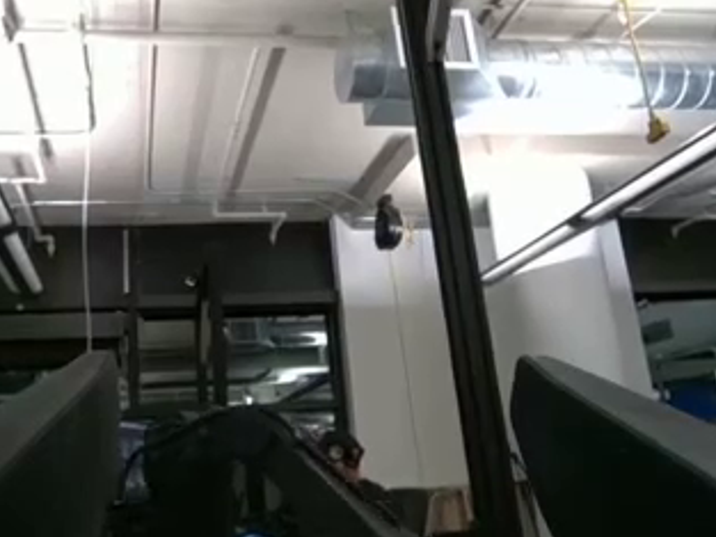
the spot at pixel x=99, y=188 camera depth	4520 mm
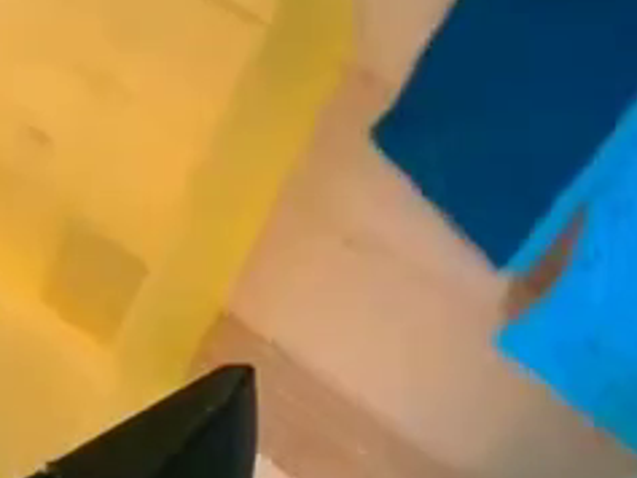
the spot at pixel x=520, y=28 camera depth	225 mm
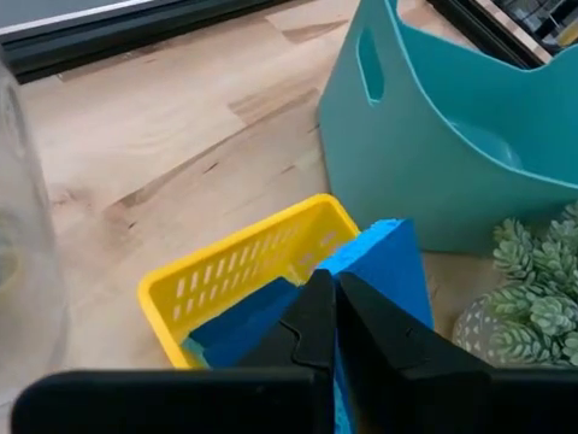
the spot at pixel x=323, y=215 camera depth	213 mm
